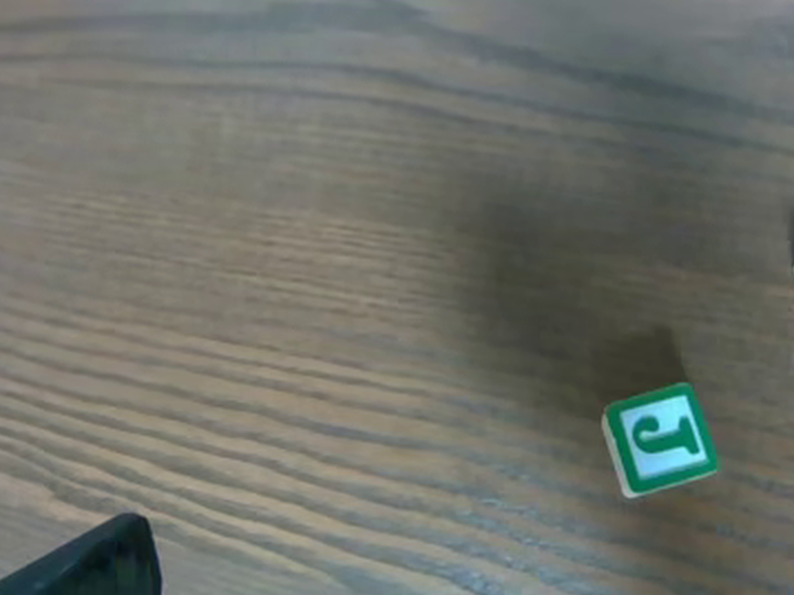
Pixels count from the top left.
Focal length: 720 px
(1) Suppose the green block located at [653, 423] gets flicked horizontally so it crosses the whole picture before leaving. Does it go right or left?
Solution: Left
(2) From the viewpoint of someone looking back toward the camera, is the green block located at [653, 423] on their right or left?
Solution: Left
